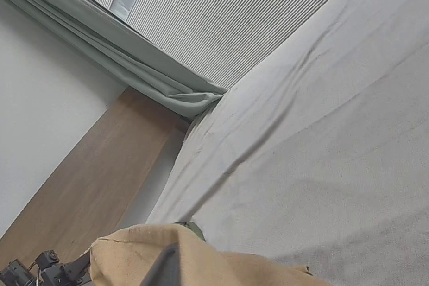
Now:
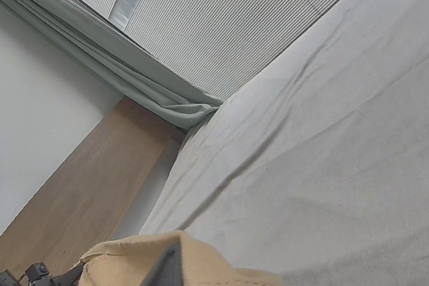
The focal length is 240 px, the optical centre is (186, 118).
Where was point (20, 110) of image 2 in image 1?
[25, 102]
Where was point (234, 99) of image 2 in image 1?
[239, 87]
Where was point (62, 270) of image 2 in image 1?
[72, 258]
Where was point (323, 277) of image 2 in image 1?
[334, 255]
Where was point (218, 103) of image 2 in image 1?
[223, 91]
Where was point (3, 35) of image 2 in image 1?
[5, 29]
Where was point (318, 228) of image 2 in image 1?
[327, 208]
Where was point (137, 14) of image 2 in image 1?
[138, 5]
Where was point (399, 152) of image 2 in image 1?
[405, 131]
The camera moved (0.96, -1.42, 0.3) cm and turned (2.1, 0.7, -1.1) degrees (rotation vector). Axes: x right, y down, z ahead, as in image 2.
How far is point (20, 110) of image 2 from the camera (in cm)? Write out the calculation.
In image 1: (25, 102)
Lens distortion: too large to triangulate
Depth by eye ≈ 114.5 cm
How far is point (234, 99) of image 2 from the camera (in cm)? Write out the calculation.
In image 1: (239, 87)
Lens distortion: small
With the camera's turn undone = (239, 87) rotated by (-2.1, -0.7, 1.1) degrees = (236, 97)
Parallax in x = 236 − 234 = 2 px, too small to triangulate
Depth by eye ≈ 121.2 cm
